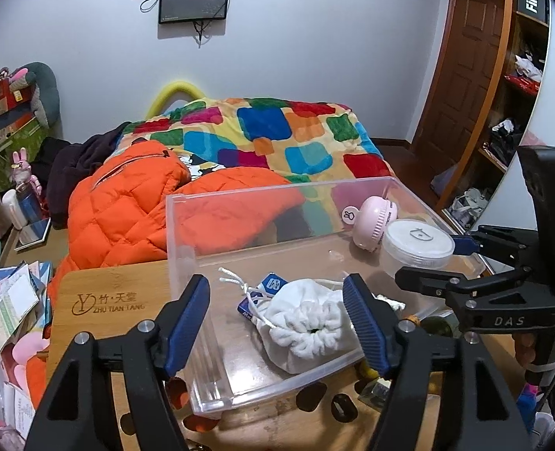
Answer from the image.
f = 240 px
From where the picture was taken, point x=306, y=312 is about 12.8 cm away.
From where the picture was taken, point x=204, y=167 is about 45.0 cm away.
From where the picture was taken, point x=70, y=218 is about 26.3 cm away.
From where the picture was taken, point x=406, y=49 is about 141.2 cm away.
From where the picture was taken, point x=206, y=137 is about 63.6 cm away.
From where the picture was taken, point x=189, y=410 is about 12.6 cm away.
